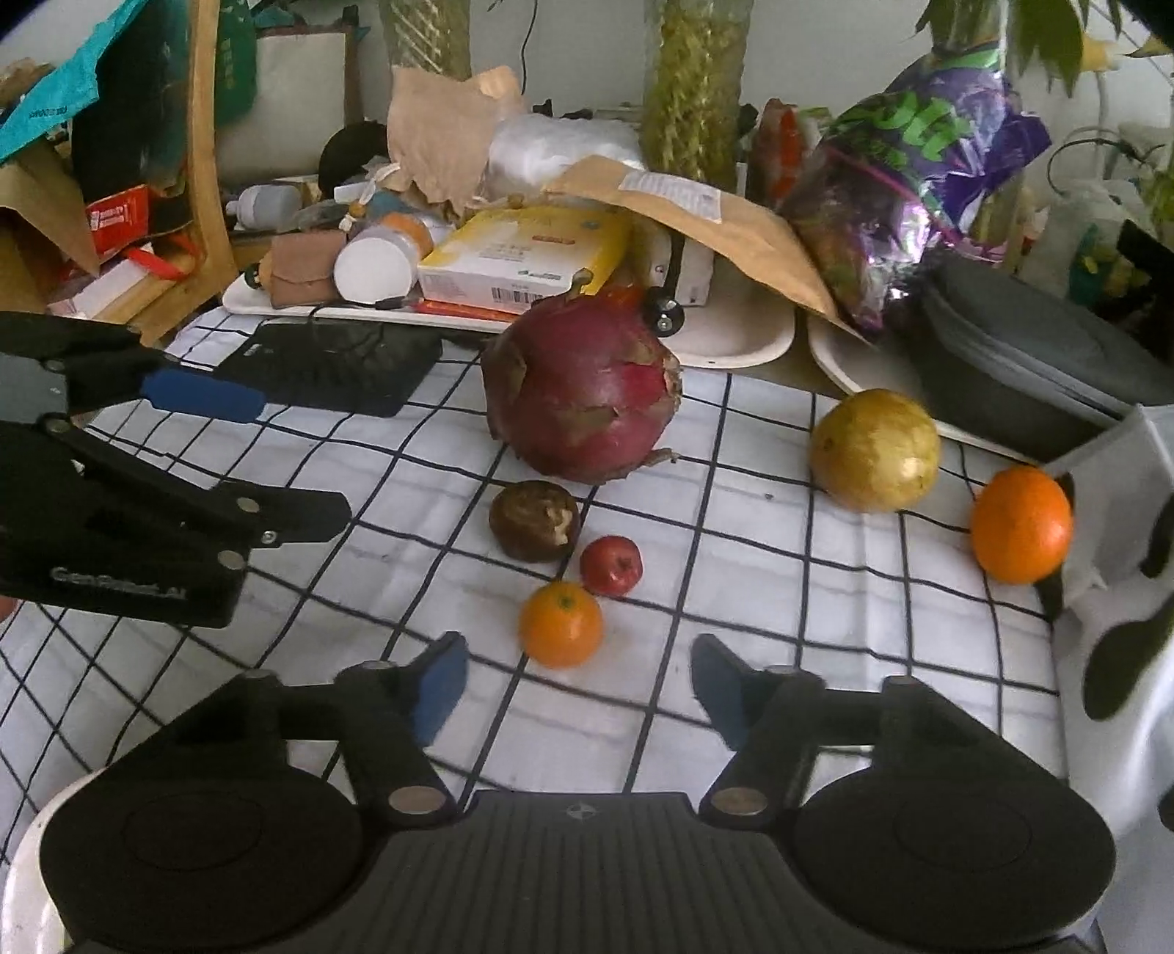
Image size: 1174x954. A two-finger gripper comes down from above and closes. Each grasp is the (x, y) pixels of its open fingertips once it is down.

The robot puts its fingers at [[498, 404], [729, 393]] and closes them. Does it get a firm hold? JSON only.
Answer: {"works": false, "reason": "slips"}

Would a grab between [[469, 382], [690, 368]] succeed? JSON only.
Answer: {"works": true}

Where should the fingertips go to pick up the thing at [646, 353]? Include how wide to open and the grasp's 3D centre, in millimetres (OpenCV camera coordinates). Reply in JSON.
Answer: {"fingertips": [[476, 413], [686, 363]], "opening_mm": 89, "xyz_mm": [3, -49, 211]}

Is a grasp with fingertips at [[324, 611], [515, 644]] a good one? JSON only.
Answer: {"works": false, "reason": "finger_hits_object"}

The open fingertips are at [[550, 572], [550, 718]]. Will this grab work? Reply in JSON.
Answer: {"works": true}

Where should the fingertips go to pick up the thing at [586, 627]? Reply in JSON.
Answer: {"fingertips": [[558, 558], [566, 736]]}

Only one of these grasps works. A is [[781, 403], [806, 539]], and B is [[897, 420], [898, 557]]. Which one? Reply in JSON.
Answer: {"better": "B", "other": "slips"}

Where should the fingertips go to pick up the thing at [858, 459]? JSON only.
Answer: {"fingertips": [[790, 427], [944, 514]]}

